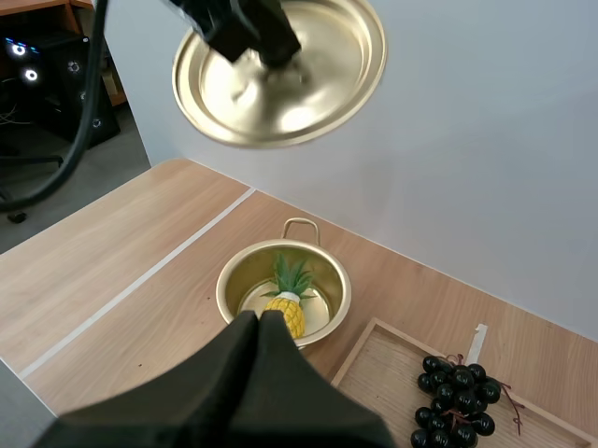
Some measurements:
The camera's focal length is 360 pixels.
From the camera's point of view, is the gold lid seen at x=281, y=73 or the gold pot seen at x=241, y=273 farther away? The gold pot.
Of the wooden tray seen at x=374, y=383 and the spot at pixel x=114, y=133, which one is farther from the camera? The spot at pixel x=114, y=133.
Quick one: depth of the spot at pixel x=576, y=102? 340mm.
how far between the wooden tray seen at x=374, y=383 and the spot at pixel x=426, y=287 179mm.
Determine the distance from the gold lid seen at x=281, y=73 to the gold pot seen at x=241, y=273. 285mm.
What is the distance between the spot at pixel x=114, y=133 and the spot at pixel x=58, y=355, measured point to point? 1947mm.
Need the closer of the spot at pixel x=8, y=154 and the spot at pixel x=220, y=27 to the camera. The spot at pixel x=220, y=27.
How far would I have to move to get from the spot at pixel x=581, y=365 to the spot at pixel x=8, y=154 in a straight line? 2463mm.
